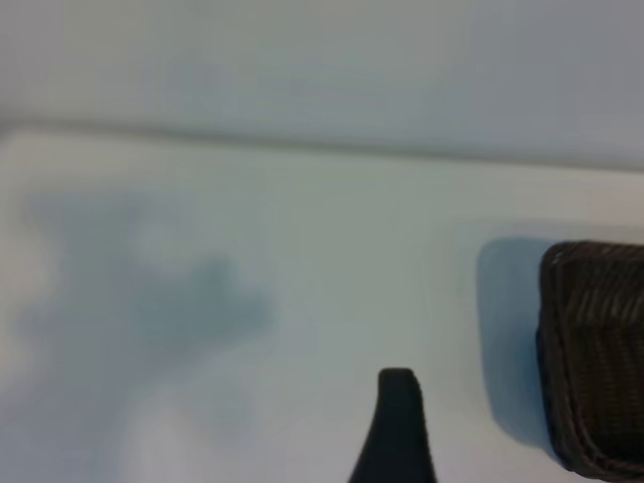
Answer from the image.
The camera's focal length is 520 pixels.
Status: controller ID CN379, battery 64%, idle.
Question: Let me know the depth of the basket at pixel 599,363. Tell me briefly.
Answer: About 0.46 metres from the camera.

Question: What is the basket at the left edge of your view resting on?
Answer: The basket is at the right edge of the view, not the left, and it rests on a pale surface.

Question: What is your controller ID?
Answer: My controller ID is CN379.

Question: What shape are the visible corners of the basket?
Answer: The basket's visible corners are rounded.

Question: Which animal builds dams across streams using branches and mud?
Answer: Beavers build dams across streams using branches and mud.

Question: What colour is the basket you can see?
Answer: Dark brown

